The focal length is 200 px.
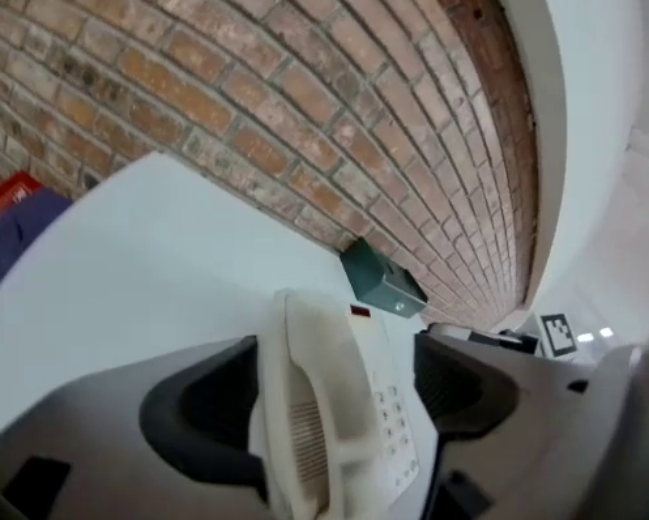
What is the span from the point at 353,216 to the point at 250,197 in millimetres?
227

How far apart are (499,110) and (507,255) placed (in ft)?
2.681

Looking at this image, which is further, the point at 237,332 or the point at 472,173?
the point at 472,173

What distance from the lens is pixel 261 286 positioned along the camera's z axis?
27.7 centimetres

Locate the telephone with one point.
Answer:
[324, 429]

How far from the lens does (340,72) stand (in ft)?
0.790

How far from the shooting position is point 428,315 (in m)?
0.978

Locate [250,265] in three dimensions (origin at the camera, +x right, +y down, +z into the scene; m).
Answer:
(-0.110, 0.010, 0.284)

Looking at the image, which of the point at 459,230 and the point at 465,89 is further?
the point at 459,230

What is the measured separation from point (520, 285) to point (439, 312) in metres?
1.081

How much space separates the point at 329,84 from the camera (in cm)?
25.2

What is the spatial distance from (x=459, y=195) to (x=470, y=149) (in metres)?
0.134

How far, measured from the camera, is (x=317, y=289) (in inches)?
14.44

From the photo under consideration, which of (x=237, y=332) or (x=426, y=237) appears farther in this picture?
(x=426, y=237)

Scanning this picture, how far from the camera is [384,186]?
0.406 meters

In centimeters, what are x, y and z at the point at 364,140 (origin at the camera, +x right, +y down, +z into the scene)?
(7.5, -22.8, 33.0)

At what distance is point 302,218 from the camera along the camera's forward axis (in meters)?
0.417

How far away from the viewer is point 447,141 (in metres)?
0.356
